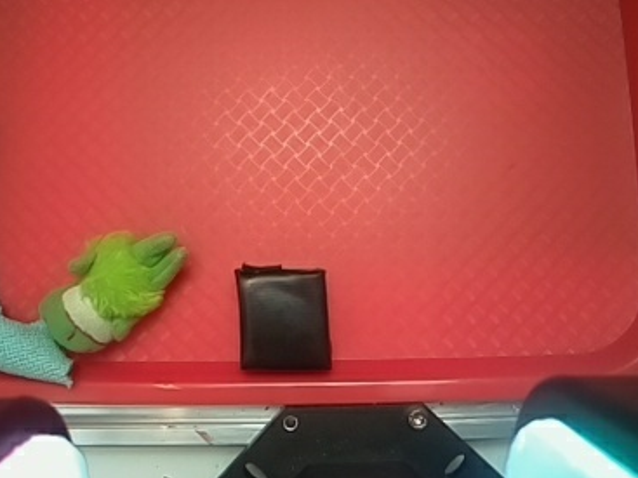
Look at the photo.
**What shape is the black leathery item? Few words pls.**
Roughly square, flat

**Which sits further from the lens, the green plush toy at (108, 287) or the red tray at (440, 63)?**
the red tray

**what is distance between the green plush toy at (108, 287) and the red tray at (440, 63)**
20.1 cm

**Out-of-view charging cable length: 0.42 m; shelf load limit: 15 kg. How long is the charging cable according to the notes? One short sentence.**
The charging cable is 0.42 m long.

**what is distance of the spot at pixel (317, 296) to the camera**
27.1 cm

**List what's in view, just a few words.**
Green plush toy, black wallet-like item, teal cloth, red tray, gripper parts

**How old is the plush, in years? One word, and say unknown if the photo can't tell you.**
Unknown

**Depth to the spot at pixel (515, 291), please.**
29.4 cm

